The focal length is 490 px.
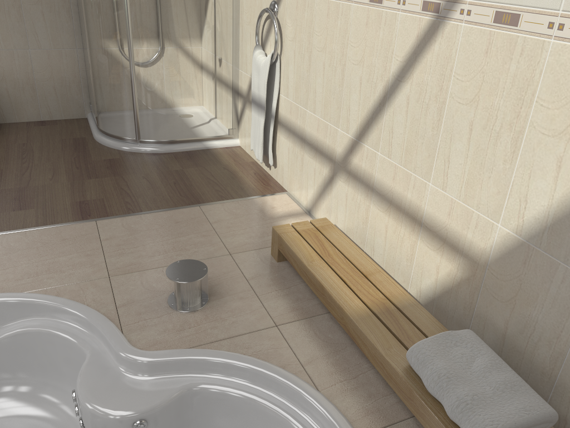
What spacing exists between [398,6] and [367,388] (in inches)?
49.2

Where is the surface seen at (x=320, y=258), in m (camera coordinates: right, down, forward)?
(0.13, 0.17, 1.88)

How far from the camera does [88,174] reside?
2802 mm

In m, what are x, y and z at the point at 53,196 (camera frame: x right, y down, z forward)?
(-1.19, -0.09, 2.54)

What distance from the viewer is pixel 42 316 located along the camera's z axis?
1.78 metres

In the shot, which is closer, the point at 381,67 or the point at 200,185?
the point at 381,67

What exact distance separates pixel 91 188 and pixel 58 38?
1.45 m

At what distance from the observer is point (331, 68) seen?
212 cm

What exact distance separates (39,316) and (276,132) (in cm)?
153

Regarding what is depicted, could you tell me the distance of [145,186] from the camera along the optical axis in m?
2.70

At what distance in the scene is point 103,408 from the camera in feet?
4.73

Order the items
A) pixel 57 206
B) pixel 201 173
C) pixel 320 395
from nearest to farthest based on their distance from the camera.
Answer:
1. pixel 320 395
2. pixel 57 206
3. pixel 201 173

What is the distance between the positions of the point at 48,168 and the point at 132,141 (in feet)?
1.78

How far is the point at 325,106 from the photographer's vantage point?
2214mm

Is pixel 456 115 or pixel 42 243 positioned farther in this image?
pixel 42 243

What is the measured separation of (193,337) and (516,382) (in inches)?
38.6

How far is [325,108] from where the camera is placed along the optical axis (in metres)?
2.22

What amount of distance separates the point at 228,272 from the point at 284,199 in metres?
0.75

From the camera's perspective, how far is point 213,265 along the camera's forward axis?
2.05 metres

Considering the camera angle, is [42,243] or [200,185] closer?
[42,243]

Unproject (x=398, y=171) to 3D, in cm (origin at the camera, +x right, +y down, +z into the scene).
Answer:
(41, -16, 180)

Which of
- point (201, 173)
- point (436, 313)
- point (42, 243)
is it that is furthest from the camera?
point (201, 173)

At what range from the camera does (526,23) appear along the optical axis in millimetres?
1236
